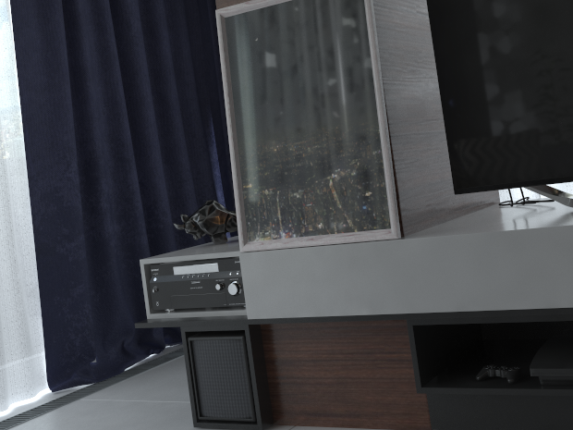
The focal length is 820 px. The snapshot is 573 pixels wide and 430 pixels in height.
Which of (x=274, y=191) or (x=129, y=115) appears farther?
(x=129, y=115)

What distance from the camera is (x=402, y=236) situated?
6.97ft

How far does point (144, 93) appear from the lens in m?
3.73

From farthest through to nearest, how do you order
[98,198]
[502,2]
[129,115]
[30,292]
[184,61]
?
[184,61], [129,115], [98,198], [30,292], [502,2]

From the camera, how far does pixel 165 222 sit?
12.4ft

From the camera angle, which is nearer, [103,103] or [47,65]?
[47,65]

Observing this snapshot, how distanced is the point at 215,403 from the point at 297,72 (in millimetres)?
991

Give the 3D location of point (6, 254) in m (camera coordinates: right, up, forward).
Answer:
(-1.04, -0.14, 3.16)

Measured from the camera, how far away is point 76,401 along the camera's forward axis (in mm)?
3077

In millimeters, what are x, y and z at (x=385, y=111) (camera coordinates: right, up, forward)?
(256, 266, 2078)

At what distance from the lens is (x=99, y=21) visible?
11.7ft

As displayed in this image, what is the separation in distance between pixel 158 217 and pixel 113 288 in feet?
1.31

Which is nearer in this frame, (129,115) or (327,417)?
(327,417)

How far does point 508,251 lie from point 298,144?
0.65 meters

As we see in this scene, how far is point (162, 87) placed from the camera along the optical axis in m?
3.89

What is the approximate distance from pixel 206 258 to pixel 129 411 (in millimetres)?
675

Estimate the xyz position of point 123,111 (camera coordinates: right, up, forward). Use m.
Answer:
(-0.71, 0.45, 3.60)

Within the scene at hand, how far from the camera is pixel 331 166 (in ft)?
7.14

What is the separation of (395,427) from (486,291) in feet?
1.60

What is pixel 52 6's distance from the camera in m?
3.34

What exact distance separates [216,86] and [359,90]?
2148 mm

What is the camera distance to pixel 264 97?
228cm

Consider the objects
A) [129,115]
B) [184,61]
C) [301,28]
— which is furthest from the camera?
[184,61]
